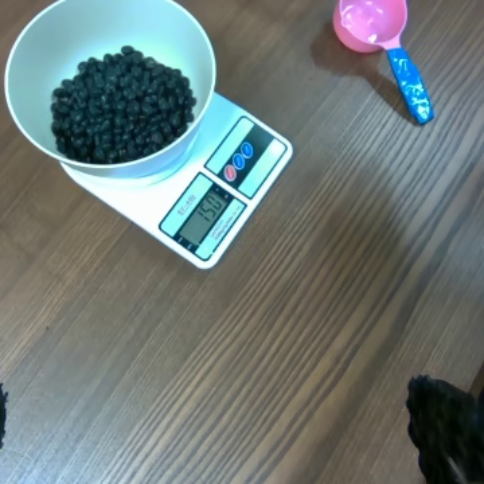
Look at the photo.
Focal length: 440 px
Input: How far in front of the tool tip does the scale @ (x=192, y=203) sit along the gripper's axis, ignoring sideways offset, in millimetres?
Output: 308 mm
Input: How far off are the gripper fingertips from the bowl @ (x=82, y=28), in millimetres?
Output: 388 mm
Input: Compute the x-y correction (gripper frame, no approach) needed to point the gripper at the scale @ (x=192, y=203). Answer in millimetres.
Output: Left 23 mm / down 73 mm
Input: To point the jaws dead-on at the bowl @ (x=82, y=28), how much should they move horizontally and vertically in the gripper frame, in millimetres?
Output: Left 121 mm / up 73 mm
